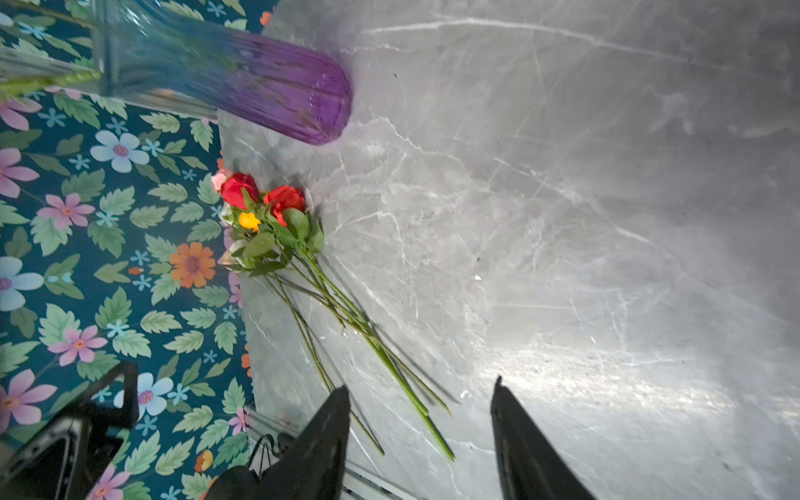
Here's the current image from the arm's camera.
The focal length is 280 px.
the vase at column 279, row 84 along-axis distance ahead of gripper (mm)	293
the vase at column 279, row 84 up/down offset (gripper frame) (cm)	up by 9.4
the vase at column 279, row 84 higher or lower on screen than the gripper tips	higher
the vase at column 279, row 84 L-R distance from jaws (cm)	left by 15.0
